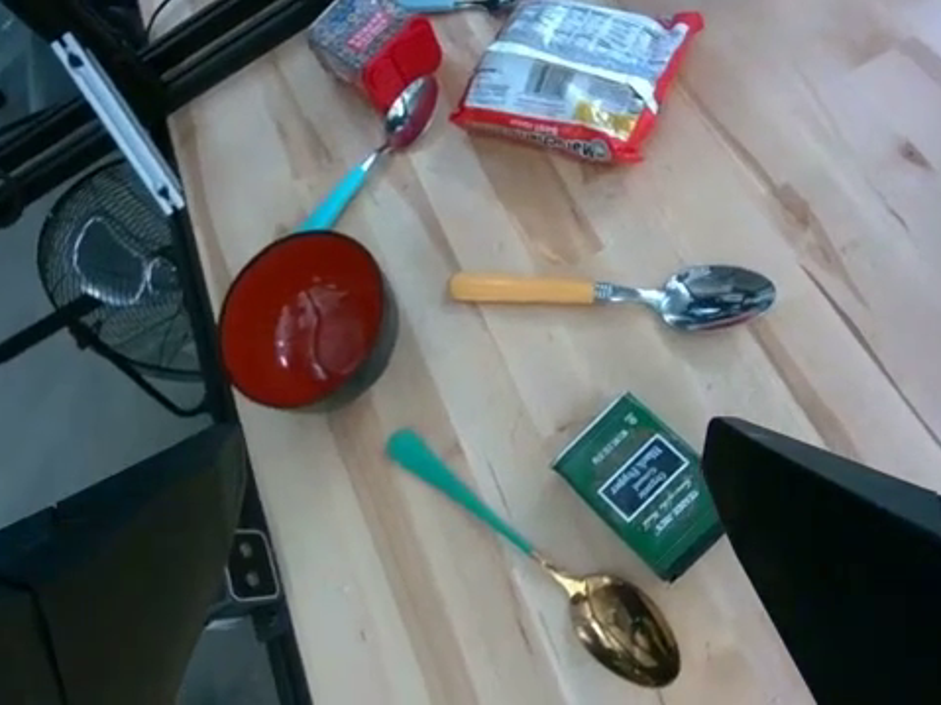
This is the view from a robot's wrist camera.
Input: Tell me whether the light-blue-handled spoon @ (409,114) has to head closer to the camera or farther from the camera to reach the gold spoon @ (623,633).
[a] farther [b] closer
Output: b
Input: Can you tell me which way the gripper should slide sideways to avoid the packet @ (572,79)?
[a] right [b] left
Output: b
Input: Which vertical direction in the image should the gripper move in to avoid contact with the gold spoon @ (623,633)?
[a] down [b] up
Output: b
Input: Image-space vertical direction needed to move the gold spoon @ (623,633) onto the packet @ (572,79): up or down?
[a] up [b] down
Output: a
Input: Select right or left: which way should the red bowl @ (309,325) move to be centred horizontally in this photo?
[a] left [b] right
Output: b
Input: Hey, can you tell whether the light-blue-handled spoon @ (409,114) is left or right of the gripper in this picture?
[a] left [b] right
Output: a
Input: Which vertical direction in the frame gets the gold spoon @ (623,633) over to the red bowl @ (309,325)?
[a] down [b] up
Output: b
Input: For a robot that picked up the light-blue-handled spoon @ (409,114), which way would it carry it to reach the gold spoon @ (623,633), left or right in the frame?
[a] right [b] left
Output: a
